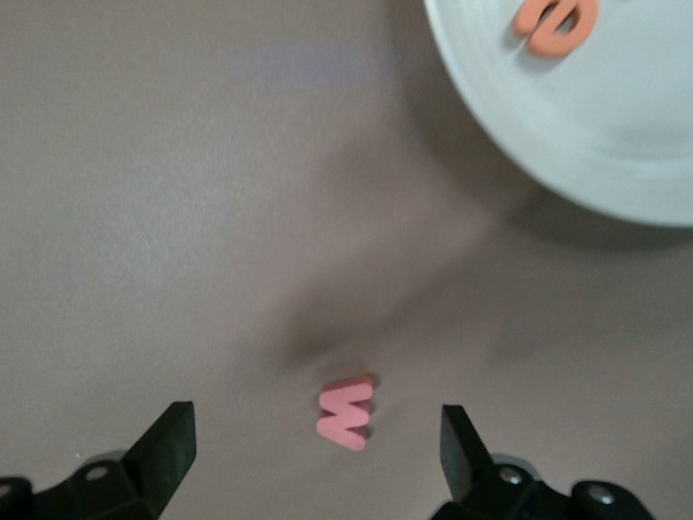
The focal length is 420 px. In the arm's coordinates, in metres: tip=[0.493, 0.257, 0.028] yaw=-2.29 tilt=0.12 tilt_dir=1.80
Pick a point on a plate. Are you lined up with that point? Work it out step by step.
Plate: at (596, 121)
Where the gripper would land: (330, 372)
Offset right in the image: about 0.104 m
Offset up in the image: about 0.111 m
Image right, in the arm's axes = (cos(yaw), sin(yaw)) = (cos(-2.29), sin(-2.29)) = (-0.659, -0.752)
Image up, in the arm's axes = (-sin(yaw), cos(yaw)) = (0.752, -0.659)
Move = offset right * image right + offset up * image up = 0.104 * (-0.659, -0.752) + 0.111 * (0.752, -0.659) = (0.015, -0.151) m
New position = tip + move = (0.493, 0.257) + (0.015, -0.151) = (0.508, 0.106) m
Length of the move = sqrt(0.015^2 + (-0.151)^2) = 0.152 m
Lined up (within 0.02 m)? 0.152 >= 0.02, so no
